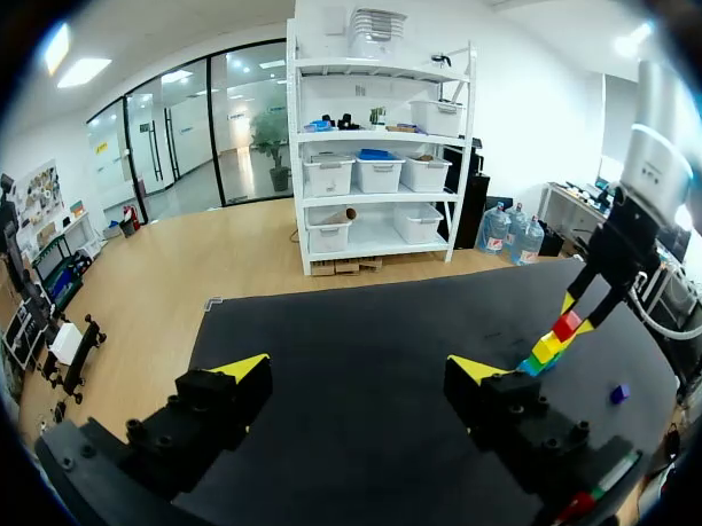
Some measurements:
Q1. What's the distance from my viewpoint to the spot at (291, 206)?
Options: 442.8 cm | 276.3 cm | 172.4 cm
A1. 276.3 cm

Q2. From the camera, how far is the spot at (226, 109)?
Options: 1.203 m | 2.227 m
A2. 2.227 m

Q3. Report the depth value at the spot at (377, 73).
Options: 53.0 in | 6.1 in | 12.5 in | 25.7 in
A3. 53.0 in

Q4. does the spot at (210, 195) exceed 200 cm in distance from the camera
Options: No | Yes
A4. Yes

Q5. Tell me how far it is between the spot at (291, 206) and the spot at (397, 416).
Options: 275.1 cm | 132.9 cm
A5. 275.1 cm

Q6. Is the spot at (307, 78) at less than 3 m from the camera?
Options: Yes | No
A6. Yes

